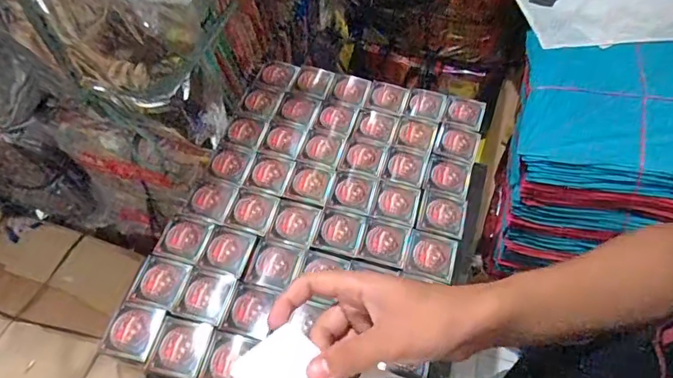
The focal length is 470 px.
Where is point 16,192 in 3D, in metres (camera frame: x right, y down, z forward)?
(-0.744, 0.007, 1.124)

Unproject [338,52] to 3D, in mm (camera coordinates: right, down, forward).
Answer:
(9, -419, 1415)

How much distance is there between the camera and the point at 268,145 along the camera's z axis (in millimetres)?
676

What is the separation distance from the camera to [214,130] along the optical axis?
0.868 m

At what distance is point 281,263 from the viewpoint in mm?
581

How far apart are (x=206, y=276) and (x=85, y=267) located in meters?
0.736

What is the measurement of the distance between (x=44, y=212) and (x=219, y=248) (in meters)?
0.859

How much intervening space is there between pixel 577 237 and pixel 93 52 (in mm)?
861

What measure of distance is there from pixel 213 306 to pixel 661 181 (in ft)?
2.258

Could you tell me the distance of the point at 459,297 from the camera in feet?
1.119

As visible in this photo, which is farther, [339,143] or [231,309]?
[339,143]

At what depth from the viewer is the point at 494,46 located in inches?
51.85

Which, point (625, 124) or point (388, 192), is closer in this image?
point (388, 192)

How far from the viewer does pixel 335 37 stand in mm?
1355

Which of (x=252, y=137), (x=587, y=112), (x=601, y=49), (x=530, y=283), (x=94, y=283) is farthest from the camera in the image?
(x=94, y=283)

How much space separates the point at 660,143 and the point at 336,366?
68.1 cm

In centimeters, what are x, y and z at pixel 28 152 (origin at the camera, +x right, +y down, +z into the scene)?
(-63.3, -7.7, 99.0)

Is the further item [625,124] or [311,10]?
[311,10]

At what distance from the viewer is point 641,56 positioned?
85.7 centimetres

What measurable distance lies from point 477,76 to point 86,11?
1095mm

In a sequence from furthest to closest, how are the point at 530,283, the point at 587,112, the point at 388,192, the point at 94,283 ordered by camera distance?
the point at 94,283 > the point at 587,112 > the point at 388,192 > the point at 530,283

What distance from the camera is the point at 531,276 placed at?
0.354m

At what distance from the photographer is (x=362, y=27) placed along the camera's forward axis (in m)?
1.366
